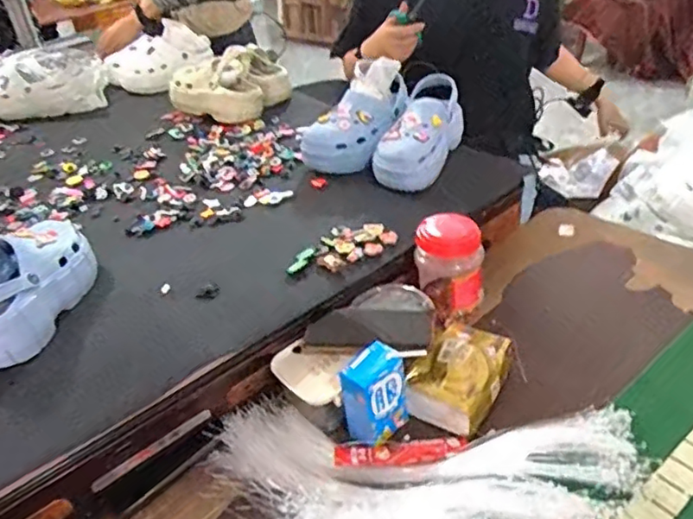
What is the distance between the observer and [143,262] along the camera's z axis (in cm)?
88.8

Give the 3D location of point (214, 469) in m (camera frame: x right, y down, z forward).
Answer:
(-0.154, 0.244, 0.708)

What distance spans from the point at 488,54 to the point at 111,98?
970 mm

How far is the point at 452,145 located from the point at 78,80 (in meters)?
1.023

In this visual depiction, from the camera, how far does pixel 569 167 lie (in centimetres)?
174.9

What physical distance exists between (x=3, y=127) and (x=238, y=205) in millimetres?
810

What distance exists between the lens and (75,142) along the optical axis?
1.293 m

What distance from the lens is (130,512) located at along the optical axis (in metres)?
0.691

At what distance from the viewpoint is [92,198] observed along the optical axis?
107.8cm

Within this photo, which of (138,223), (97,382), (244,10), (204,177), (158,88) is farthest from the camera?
(244,10)

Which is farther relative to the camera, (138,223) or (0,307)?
(138,223)

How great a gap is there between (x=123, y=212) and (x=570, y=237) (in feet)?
2.554

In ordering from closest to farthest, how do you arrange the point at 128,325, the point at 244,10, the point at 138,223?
the point at 128,325 < the point at 138,223 < the point at 244,10

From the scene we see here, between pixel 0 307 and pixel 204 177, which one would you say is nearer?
pixel 0 307

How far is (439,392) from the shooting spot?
0.707 meters

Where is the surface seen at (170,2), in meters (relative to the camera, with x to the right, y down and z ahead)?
(-0.504, -0.738, 1.686)

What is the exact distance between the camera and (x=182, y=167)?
1.129m

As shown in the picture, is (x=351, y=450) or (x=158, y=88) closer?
(x=351, y=450)

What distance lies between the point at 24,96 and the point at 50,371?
1.079 m

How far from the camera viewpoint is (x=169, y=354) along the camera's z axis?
71.2 cm

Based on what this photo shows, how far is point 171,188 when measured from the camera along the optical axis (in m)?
1.072

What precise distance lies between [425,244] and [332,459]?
30.5 cm

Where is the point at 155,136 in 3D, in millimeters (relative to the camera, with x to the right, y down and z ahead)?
(-423, -271, 1311)
